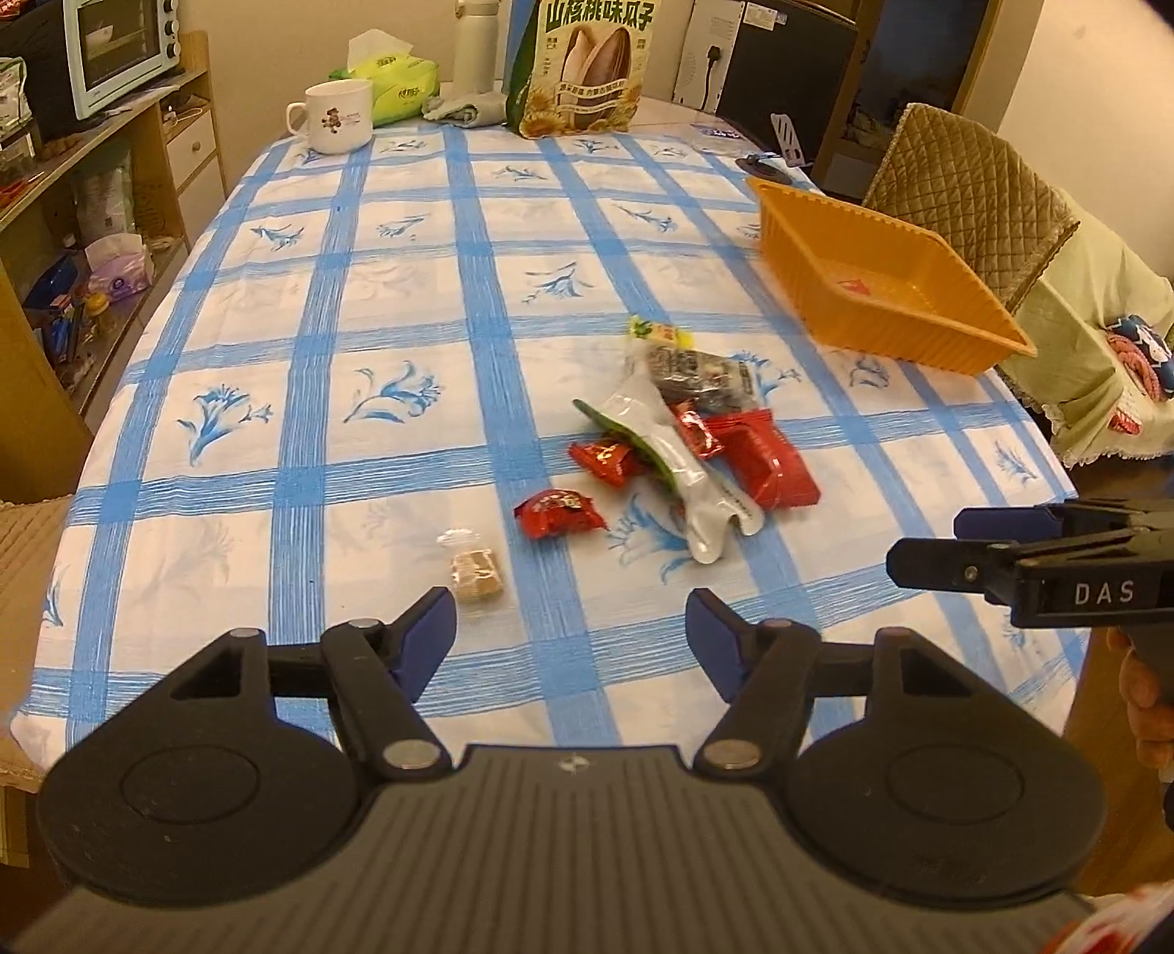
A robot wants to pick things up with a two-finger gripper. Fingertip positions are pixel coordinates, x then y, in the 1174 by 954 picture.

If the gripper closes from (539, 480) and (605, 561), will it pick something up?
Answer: Yes

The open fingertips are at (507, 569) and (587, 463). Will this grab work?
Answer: No

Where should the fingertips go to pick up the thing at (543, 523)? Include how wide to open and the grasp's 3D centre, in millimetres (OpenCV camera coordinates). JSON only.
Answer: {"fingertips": [[548, 486], [567, 556]], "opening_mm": 41, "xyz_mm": [-7, 27, 267]}

